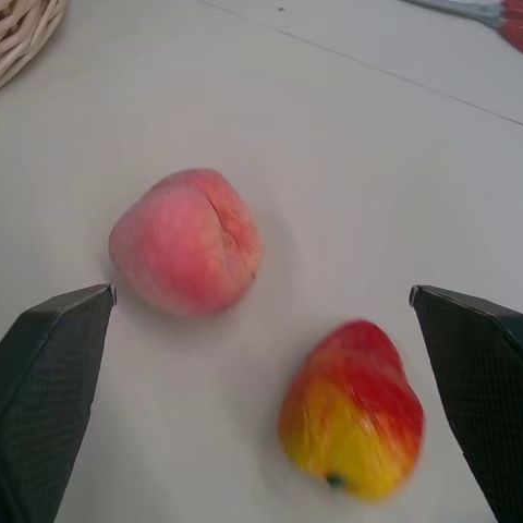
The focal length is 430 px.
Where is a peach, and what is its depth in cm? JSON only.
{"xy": [185, 247], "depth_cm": 16.5}
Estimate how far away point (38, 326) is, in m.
0.07
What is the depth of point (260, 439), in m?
0.18
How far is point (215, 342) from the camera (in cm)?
20.4
